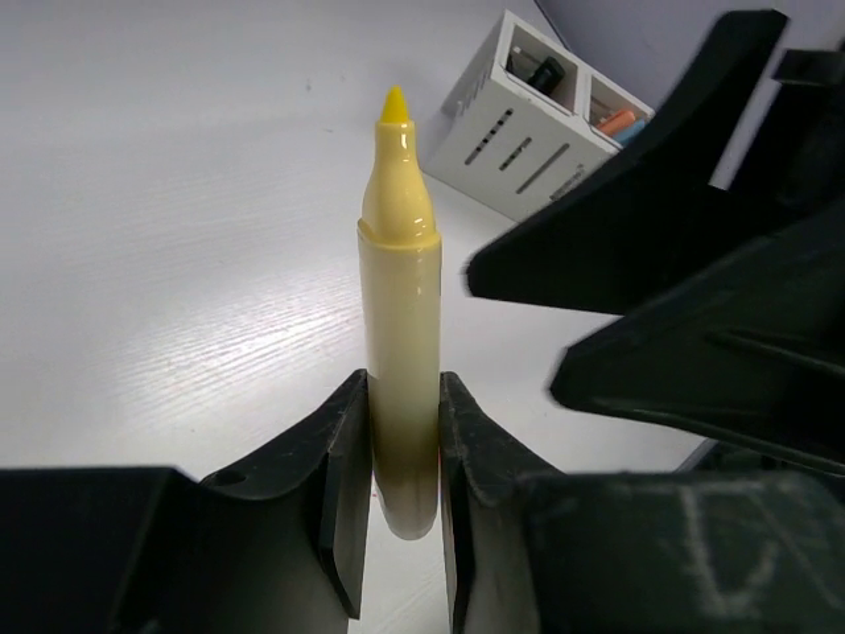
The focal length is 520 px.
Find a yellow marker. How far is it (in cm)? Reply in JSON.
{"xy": [398, 231], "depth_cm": 10.0}
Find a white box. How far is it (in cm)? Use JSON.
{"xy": [518, 145], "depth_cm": 47.1}
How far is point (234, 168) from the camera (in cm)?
42.4
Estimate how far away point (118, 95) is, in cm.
40.1
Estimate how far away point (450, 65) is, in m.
0.617
